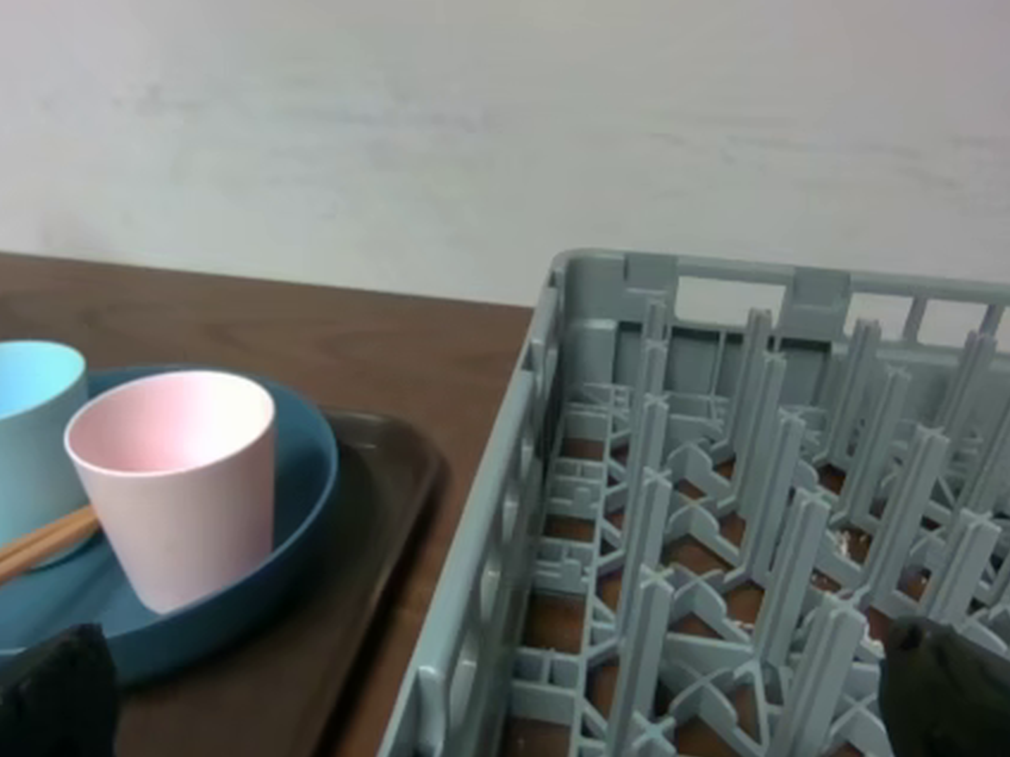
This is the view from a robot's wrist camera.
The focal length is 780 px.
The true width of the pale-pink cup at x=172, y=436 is 6.9 centimetres.
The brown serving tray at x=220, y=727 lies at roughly 28.3 centimetres from the camera.
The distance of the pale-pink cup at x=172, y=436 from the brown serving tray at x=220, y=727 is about 11.8 centimetres.
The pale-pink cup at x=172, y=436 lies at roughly 32.4 centimetres from the camera.
